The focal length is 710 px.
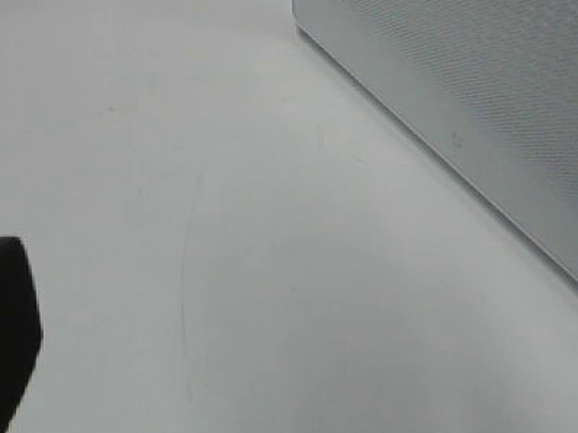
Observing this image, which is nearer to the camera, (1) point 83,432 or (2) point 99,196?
(1) point 83,432

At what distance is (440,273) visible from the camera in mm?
409

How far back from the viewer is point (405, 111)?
466 millimetres

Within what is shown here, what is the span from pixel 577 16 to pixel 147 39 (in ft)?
1.128

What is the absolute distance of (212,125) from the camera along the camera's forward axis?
488 mm

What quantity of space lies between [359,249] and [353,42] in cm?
14.7

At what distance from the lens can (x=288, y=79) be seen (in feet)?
1.674

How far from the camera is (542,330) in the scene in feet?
1.264

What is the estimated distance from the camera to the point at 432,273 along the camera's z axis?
16.11 inches

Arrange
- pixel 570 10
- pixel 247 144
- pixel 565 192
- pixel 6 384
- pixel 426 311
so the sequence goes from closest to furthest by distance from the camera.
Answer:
pixel 6 384 → pixel 570 10 → pixel 565 192 → pixel 426 311 → pixel 247 144

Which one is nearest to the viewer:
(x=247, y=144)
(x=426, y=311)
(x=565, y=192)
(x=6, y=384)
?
(x=6, y=384)

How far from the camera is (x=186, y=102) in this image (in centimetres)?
50.2

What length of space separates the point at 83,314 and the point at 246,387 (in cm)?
10.1

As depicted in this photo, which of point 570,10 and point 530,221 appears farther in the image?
point 530,221

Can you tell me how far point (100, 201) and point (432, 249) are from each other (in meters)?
0.205

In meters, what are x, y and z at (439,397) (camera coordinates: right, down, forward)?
(0.075, 0.089, 0.368)

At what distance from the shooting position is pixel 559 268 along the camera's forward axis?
0.408 metres

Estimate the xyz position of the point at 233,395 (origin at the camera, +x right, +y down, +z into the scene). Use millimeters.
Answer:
(-28, 89, 376)

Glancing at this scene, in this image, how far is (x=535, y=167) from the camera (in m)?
0.377

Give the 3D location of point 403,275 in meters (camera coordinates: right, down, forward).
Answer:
(0.065, 0.033, 0.410)

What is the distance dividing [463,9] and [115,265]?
0.242m

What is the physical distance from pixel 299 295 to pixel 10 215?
187 millimetres

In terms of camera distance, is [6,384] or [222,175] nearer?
[6,384]
